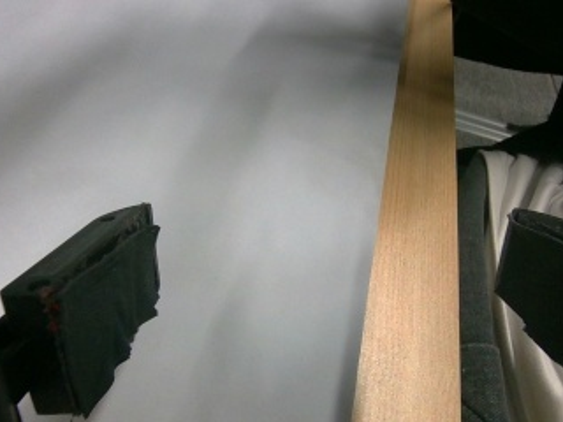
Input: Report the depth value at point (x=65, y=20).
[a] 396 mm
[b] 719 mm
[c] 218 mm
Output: c
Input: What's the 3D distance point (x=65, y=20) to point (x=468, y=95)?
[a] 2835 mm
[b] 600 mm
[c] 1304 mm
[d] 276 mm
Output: c
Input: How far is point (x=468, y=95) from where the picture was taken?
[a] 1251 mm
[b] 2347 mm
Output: a
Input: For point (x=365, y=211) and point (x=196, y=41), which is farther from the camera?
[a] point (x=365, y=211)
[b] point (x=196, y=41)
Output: b
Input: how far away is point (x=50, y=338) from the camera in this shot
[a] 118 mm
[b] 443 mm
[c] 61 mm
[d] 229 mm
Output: c
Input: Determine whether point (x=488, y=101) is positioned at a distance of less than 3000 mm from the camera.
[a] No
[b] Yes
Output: b
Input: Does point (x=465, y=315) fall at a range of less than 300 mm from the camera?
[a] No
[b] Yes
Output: b
